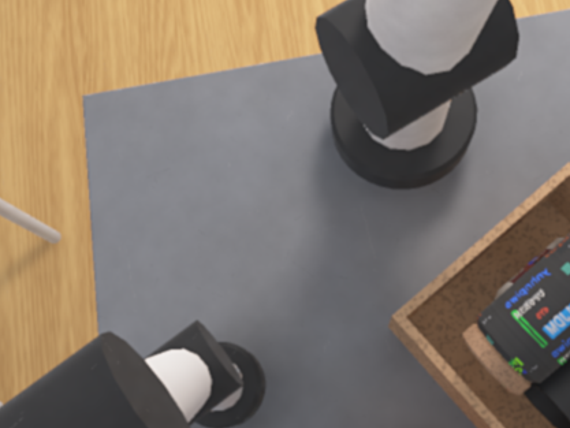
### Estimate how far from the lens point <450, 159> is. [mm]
614 mm

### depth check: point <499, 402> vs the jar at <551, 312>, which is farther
point <499, 402>

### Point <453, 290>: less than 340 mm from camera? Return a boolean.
false

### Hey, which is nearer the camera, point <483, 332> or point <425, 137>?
point <483, 332>

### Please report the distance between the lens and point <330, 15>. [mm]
482 mm

